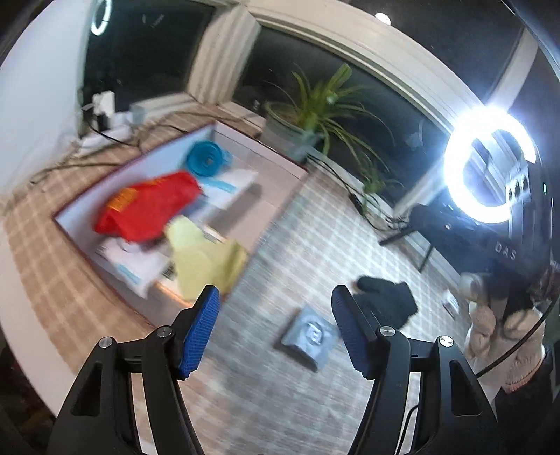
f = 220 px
Operator: Tell me how far into the scene the point at (250,83) sits, measured from the camera. Roughly is fine. Spell it out.
Robot: Fifty-five centimetres.
Operator: Please tell me the depth of the point at (282,49) as seen from the camera. Roughly is fine. Spell it out.
Robot: Forty-five centimetres.
Operator: Depth to the point at (262,137), please. Roughly is fine. Spell it out.
Robot: Forty-seven centimetres.
Operator: What is the direct line distance between the point at (262,137) and the point at (220,170)? Roughly is fine. Spell it out.
Robot: Twenty centimetres.
Operator: How far is the point at (220,170) from me, looking through this camera? Roughly is fine. Spell it out.
Robot: Thirty-three centimetres.
Operator: What's the distance from my viewpoint to the point at (307,360)? Roughly is fine. Spell it out.
Robot: Twenty-five centimetres.
Operator: In this image, is the point at (218,267) over 10 centimetres away from the camera? Reply YES or NO.
Robot: YES.
